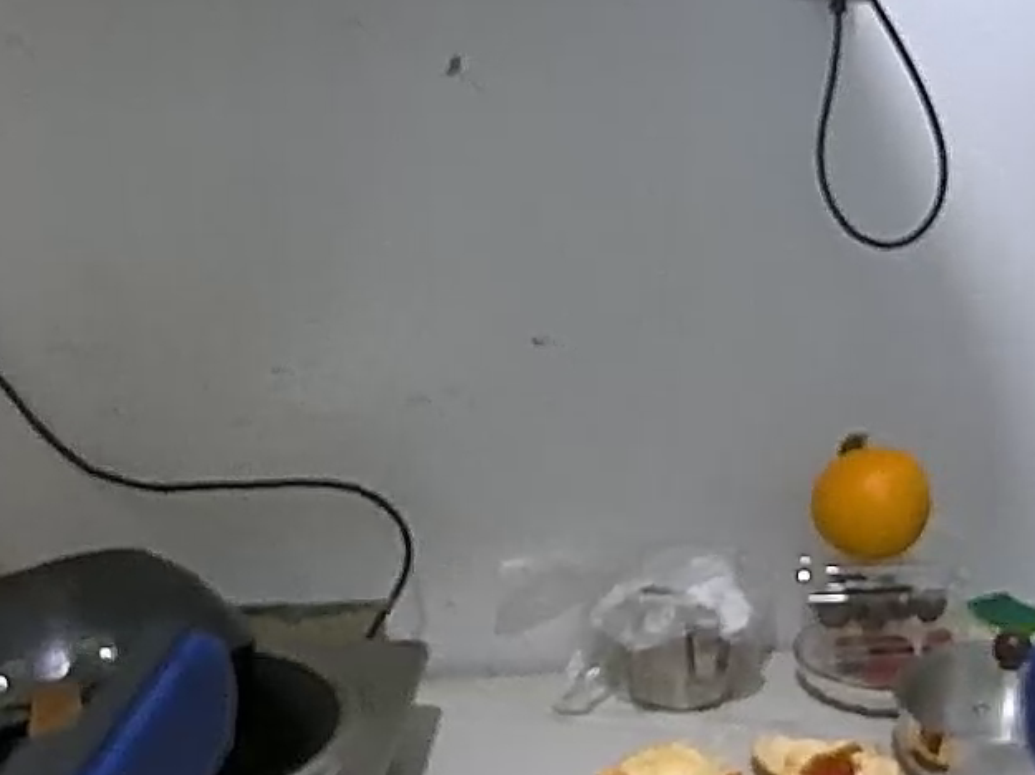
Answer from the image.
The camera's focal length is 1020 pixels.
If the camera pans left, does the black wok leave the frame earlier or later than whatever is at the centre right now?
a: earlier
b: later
b: later
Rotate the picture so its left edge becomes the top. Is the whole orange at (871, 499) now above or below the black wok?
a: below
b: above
a: below
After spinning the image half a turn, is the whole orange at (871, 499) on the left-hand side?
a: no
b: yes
b: yes
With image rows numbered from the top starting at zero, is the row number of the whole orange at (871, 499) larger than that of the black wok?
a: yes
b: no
b: no
